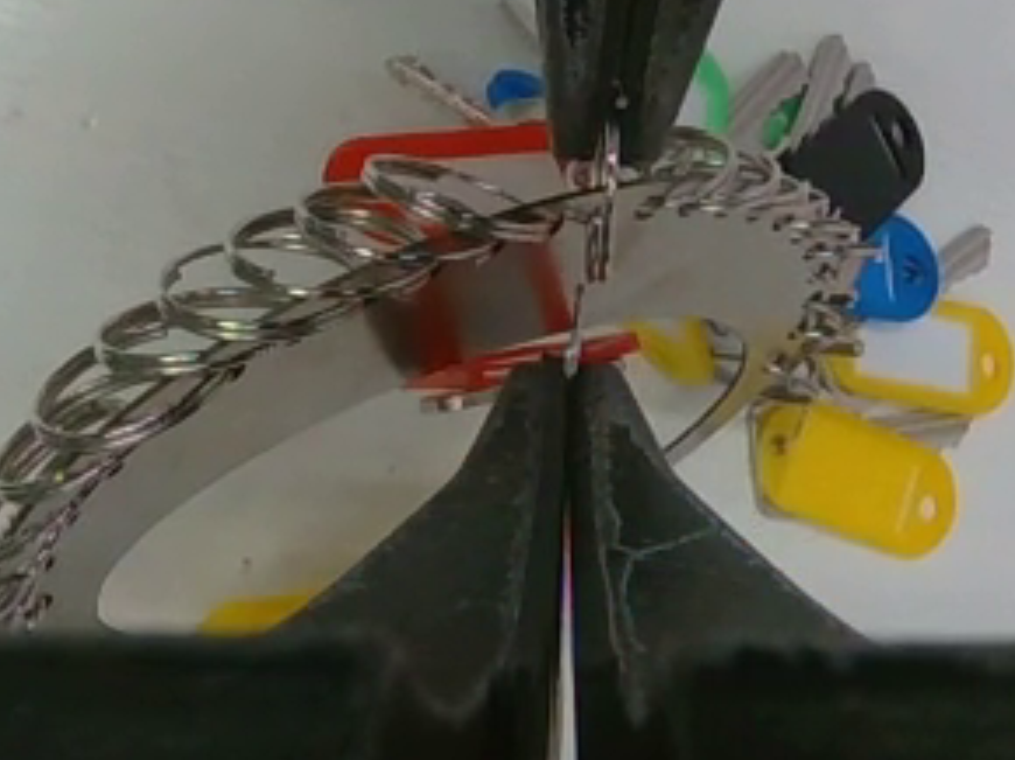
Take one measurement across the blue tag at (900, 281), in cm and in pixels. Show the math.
True size ≈ 2.0 cm
Opposite edges: (891, 320), (914, 225)
Size in the image = sqrt((914 - 891)^2 + (320 - 225)^2) = 98 px
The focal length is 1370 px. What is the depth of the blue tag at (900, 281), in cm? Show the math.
Depth = focal length * true size / size in the image = 1370 * 2.0 / 98 = 28.0 cm
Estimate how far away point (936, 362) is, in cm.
27.4
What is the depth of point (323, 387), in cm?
15.3
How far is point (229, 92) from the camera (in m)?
0.218
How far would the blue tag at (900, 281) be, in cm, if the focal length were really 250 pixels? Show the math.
Depth = focal length * true size / size in the image = 250 * 2.0 / 98 = 5.1 cm
